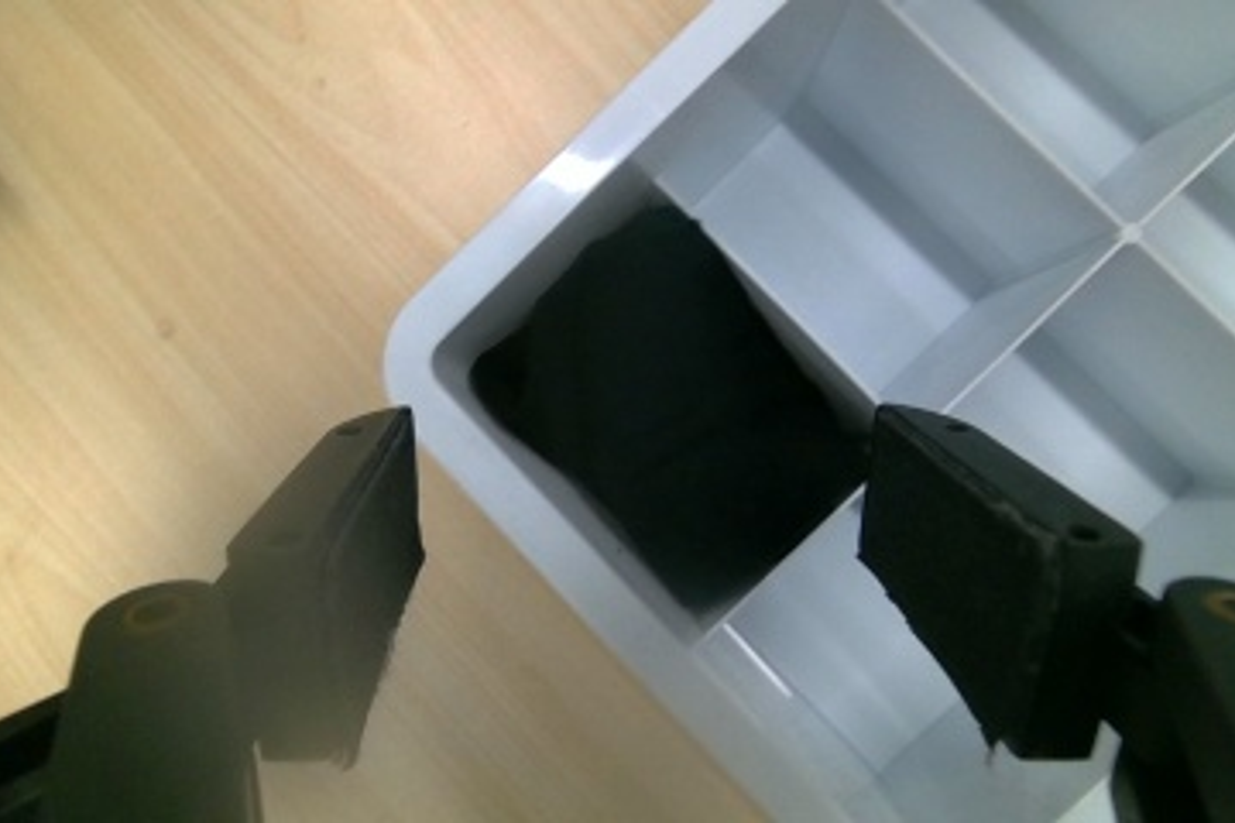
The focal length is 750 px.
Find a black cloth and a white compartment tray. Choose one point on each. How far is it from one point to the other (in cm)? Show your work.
Black cloth: pixel (643, 382), depth ~ 15.4 cm
White compartment tray: pixel (986, 180), depth ~ 16.7 cm
Gap across the image ~ 9.1 cm
Depth gap = 16.7 - 15.4 = 1.3 cm
Straight-line distance = sqrt(gap across the image**2 + depth gap**2) = sqrt(9.1**2 + 1.3**2) = 9.2 cm
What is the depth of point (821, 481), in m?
0.149
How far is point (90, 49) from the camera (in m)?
0.221
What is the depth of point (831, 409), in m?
0.167
